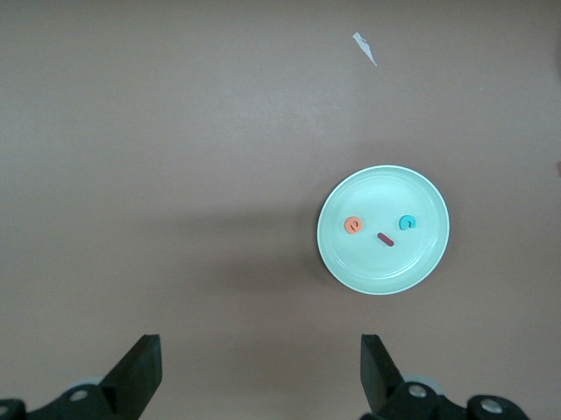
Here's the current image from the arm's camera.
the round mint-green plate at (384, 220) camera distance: 20 inches
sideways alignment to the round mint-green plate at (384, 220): right: 6 inches
